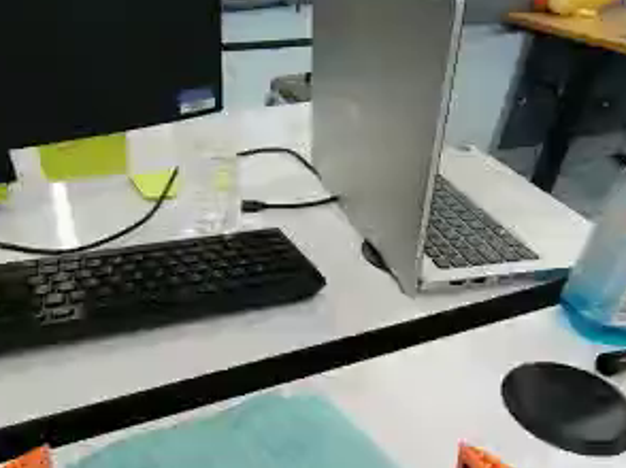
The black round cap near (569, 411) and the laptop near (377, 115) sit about 28.9 cm from each other.
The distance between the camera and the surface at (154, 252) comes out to 47.6 cm.
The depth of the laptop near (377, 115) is 49.3 cm.
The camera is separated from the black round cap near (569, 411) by 36.8 cm.
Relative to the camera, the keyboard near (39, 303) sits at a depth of 37.8 cm.
